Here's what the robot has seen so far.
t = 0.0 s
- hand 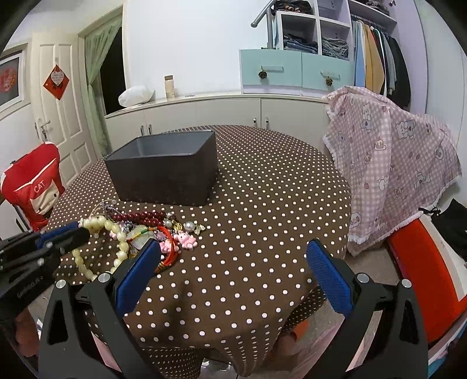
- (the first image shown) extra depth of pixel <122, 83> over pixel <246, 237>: 145.6 cm
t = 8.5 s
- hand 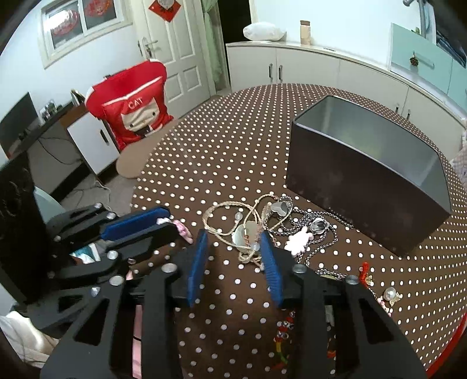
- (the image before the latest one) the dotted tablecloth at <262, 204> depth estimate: 21.6 cm
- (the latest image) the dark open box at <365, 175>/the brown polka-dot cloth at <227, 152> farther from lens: the brown polka-dot cloth
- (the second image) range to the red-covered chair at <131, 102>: 70.9 cm
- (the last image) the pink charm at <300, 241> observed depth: 12.0 cm
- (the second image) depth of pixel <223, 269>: 12.2 cm
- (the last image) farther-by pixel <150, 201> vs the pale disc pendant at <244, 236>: 3.9 cm
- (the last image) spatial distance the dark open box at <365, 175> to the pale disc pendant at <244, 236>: 9.7 cm
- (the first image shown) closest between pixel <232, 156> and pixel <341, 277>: pixel <341, 277>
